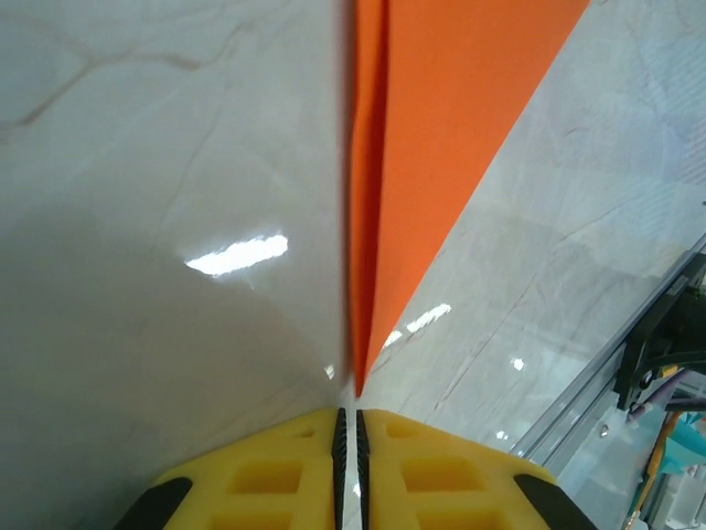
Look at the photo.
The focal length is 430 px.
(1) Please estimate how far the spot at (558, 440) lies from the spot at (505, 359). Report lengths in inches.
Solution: 5.3 in
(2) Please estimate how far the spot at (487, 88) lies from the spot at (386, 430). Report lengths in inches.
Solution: 2.9 in
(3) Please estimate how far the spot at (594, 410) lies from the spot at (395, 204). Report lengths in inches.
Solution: 10.9 in
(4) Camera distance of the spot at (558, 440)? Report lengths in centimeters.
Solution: 24.6 cm
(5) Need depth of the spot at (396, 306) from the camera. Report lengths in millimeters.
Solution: 95 mm
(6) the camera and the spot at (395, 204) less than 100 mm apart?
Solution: yes
